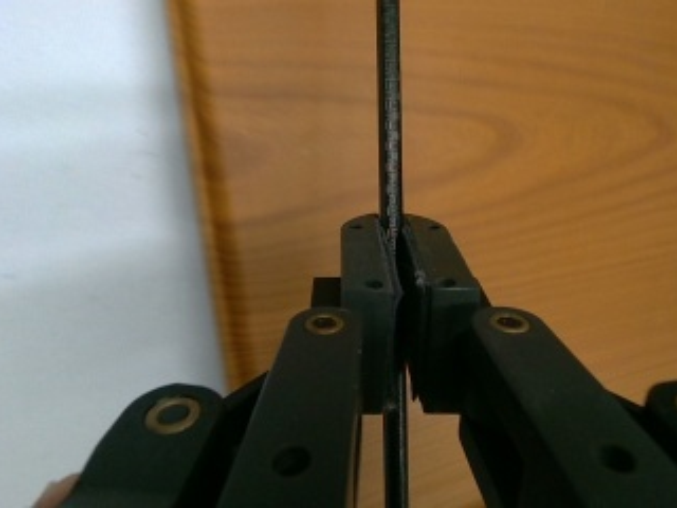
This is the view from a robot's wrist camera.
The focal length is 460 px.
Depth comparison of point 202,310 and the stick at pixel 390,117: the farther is point 202,310.
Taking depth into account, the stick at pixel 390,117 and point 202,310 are 72 millimetres apart.
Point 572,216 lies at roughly 172 millimetres from the camera.
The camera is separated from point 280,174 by 137 millimetres.
